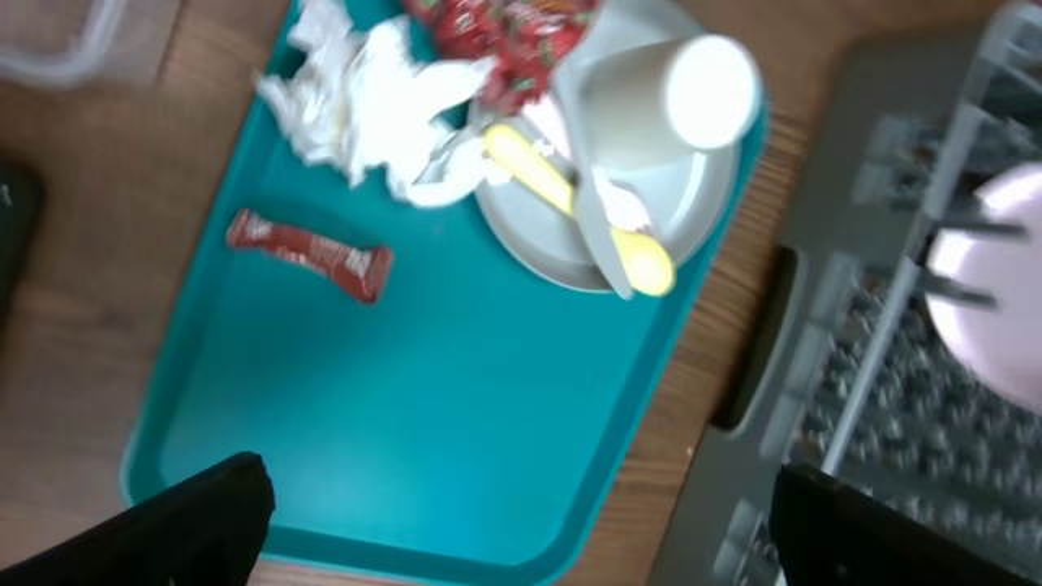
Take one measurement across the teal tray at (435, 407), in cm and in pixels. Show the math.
Physical span ≈ 30.2 cm
Edges: (210, 218), (653, 387)
Apparent span = √((653 − 210)² + (387 − 218)²) = 474 px
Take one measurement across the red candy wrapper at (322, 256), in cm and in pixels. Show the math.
Physical span ≈ 8.4 cm
Edges: (231, 224), (384, 278)
Apparent span = √((384 − 231)² + (278 − 224)²) = 162 px
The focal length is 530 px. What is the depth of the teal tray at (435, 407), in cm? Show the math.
Distance = focal length × physical span / apparent span = 530 × 30.2 / 474 = 33.8 cm
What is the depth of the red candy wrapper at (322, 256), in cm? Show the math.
Distance = focal length × physical span / apparent span = 530 × 8.4 / 162 = 27.5 cm
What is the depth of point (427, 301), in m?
0.335
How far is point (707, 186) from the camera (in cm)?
37.1
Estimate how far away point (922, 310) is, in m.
0.442
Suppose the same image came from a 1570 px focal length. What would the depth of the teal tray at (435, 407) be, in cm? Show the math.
Distance = focal length × physical span / apparent span = 1570 × 30.2 / 474 = 100.0 cm
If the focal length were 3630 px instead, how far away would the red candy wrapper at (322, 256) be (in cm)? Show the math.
Distance = focal length × physical span / apparent span = 3630 × 8.4 / 162 = 188.2 cm
